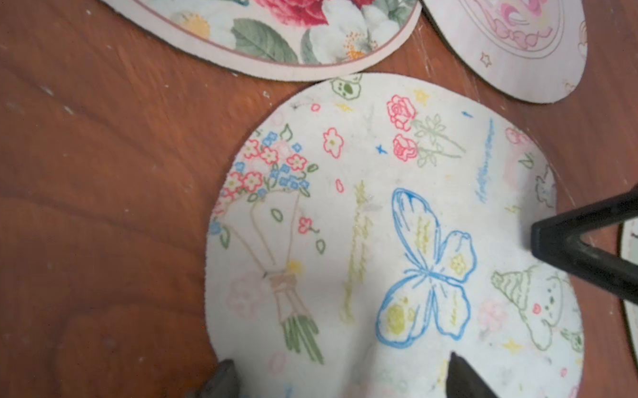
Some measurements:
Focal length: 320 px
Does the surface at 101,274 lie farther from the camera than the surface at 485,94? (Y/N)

N

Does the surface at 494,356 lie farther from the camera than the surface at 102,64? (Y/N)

Y

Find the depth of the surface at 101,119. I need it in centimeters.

Approximately 10.2 centimetres.

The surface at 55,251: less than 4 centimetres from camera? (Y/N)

N

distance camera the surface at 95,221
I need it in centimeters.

Looks like 9.7 centimetres.

